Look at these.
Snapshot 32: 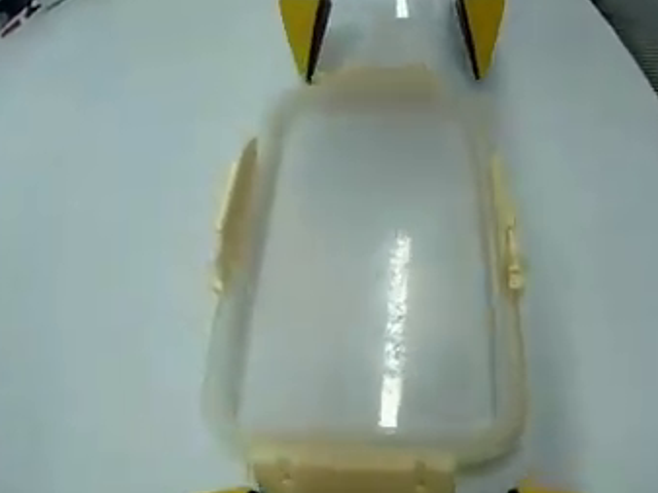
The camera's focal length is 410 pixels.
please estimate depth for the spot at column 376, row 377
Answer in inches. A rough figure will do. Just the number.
5
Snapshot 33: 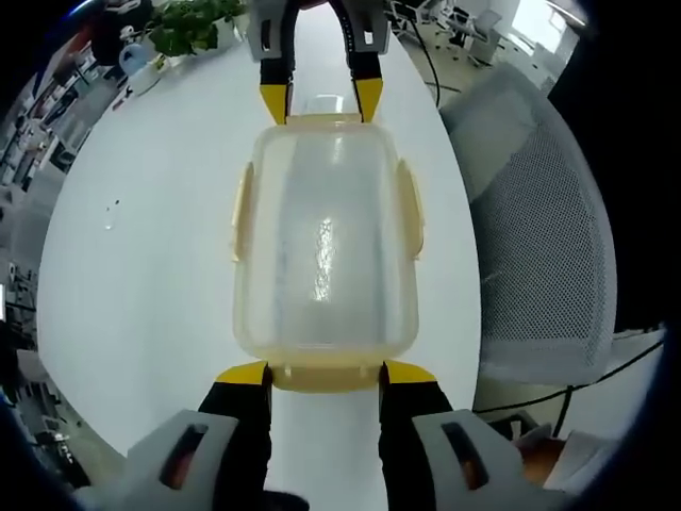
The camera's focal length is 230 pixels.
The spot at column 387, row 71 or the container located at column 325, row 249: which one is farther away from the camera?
spot at column 387, row 71
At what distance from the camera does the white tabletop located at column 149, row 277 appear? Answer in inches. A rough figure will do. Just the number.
9
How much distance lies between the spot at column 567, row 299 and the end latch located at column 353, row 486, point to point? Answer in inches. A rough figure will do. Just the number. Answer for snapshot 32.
4
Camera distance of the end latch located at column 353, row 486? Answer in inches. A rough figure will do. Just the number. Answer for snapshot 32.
4
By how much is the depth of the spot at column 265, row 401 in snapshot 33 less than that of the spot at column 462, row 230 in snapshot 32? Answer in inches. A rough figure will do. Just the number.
3
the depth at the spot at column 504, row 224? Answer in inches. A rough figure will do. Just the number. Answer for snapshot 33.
9
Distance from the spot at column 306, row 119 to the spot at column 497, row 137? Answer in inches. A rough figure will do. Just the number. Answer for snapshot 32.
4
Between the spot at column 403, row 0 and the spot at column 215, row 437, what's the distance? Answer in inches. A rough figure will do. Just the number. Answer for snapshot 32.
12
